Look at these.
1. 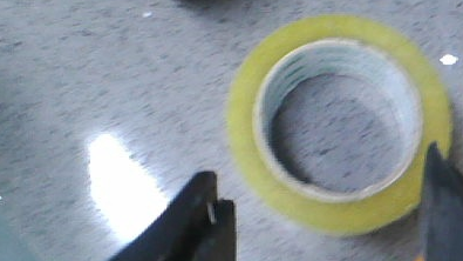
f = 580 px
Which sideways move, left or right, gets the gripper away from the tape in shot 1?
left
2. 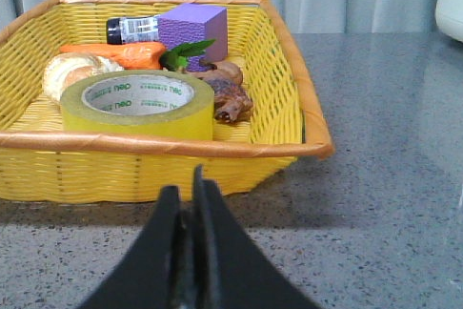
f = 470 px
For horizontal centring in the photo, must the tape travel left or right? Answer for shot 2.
right
